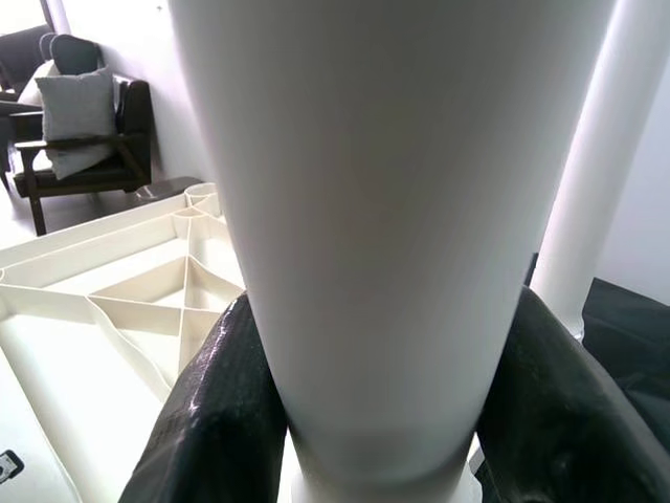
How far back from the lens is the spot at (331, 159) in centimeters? About 4.7 cm.
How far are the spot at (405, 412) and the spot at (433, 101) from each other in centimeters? About 3.9 cm.
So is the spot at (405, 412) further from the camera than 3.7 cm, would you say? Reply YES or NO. YES.
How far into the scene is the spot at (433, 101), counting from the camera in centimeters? About 4.3 cm.
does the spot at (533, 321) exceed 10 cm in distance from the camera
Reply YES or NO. NO.
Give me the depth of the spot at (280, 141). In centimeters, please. About 4.8 cm.
